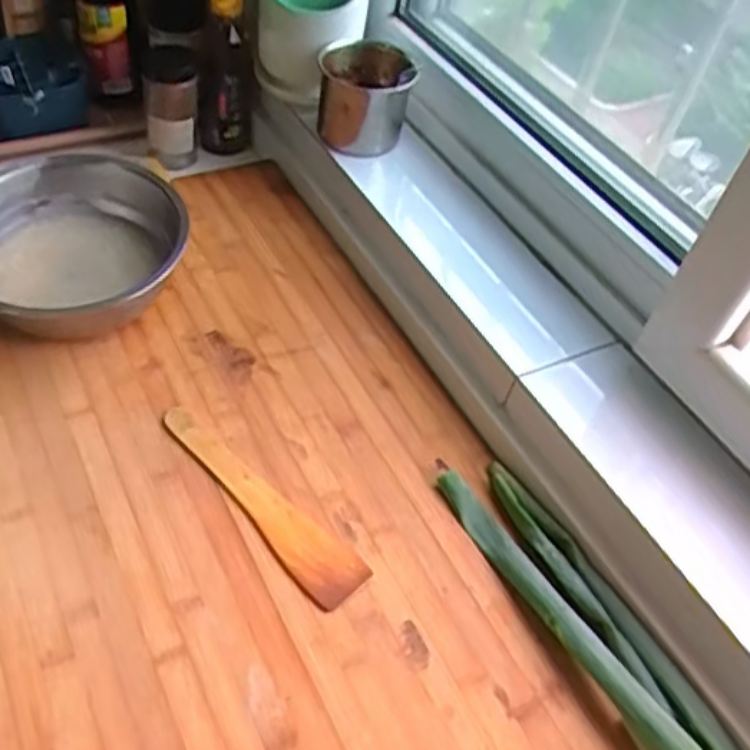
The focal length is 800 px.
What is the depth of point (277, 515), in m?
0.58
